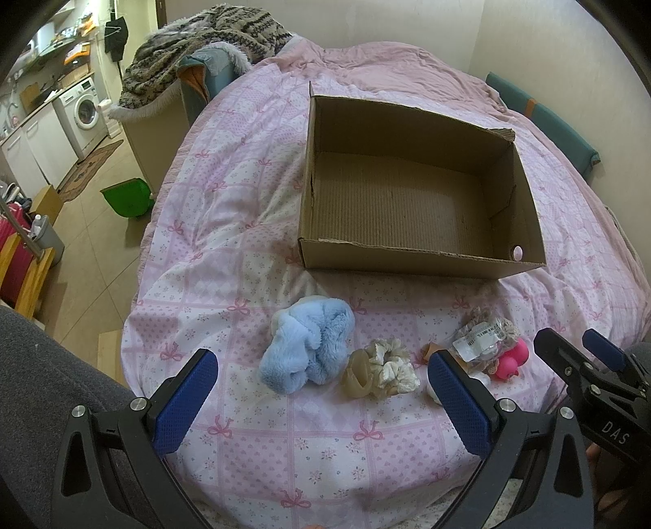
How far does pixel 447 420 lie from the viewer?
0.592ft

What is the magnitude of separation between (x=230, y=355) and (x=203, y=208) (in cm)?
21.4

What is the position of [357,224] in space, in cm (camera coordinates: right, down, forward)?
(4.3, -6.5, 30.6)

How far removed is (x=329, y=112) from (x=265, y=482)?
1.245 ft

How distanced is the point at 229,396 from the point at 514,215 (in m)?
0.396

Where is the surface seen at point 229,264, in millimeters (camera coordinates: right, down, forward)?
(-106, -14, 271)

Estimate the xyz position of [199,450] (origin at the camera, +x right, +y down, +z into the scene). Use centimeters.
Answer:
(-10.8, 15.2, 16.1)

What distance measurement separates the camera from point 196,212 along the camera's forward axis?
0.317 meters

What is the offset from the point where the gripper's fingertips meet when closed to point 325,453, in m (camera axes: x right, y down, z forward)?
(0.003, 0.105, 0.033)

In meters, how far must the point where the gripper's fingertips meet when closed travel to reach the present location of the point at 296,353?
0.046

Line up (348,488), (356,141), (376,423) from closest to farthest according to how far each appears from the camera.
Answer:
(348,488)
(376,423)
(356,141)

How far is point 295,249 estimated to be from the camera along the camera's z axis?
291 mm

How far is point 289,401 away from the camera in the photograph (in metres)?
0.196

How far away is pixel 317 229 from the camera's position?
0.993 feet

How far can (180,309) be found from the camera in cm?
23.5

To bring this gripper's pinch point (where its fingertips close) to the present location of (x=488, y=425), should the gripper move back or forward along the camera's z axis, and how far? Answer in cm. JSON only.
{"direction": "back", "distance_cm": 7.5}

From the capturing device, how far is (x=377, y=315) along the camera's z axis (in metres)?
0.256

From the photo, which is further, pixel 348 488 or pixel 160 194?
pixel 160 194

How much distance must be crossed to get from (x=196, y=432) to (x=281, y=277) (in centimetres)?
18.3

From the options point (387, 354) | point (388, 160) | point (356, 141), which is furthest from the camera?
point (388, 160)

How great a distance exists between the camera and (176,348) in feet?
0.701

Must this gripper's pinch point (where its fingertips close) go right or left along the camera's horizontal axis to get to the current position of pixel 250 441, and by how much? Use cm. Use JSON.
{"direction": "left", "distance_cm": 6.0}

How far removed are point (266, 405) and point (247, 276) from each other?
138 millimetres

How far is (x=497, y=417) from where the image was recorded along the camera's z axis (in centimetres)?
5.6

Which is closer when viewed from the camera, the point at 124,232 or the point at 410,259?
the point at 410,259

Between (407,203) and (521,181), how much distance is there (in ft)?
0.558

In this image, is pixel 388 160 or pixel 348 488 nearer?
pixel 348 488
